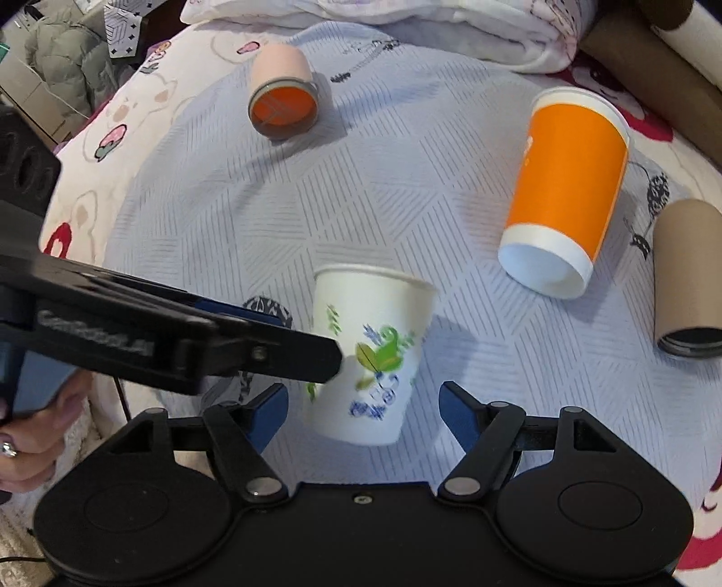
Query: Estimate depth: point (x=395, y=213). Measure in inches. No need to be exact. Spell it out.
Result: Ten inches.
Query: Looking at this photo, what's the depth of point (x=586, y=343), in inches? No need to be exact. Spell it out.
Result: Eight inches.
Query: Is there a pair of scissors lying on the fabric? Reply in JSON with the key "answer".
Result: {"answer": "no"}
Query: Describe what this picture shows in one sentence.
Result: A black gripper is close to a white cup on a pale patterned cloth, with orange, brown and peach cups lying around it and a person's hand at the left edge.
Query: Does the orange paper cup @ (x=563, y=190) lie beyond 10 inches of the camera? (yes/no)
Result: No.
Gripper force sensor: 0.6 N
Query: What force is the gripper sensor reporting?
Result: 0.6 N
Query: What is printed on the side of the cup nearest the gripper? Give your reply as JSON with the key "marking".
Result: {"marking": "a green leafy design with blue marks"}
